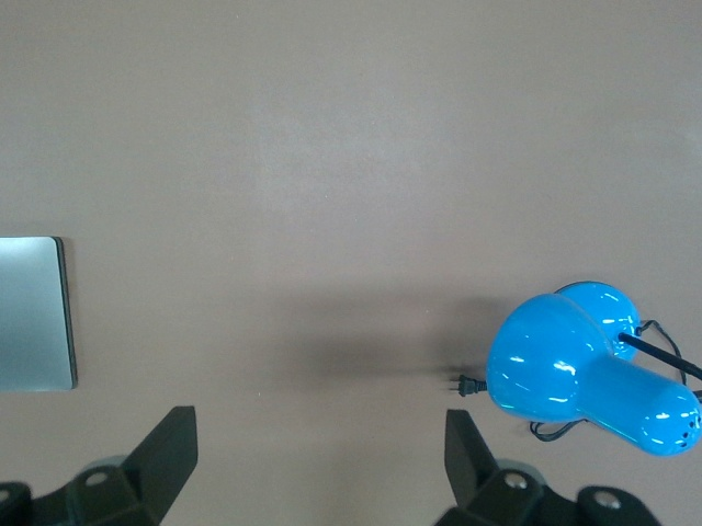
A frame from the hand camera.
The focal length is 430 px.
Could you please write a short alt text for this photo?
A glossy blue desk lamp and a flat silver object rest on a plain surface, with dark gripper fingers at the bottom edge.
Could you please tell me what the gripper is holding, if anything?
Nothing, it's empty.
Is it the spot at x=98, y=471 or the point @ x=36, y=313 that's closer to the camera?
The spot at x=98, y=471.
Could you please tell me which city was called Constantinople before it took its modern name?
Istanbul, in Turkey, was formerly called Constantinople.
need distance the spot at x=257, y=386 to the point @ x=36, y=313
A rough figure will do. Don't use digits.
Three hundred ten millimetres.
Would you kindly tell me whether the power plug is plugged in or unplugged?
Unplugged
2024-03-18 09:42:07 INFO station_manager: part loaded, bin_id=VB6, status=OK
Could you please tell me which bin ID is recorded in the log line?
VB6
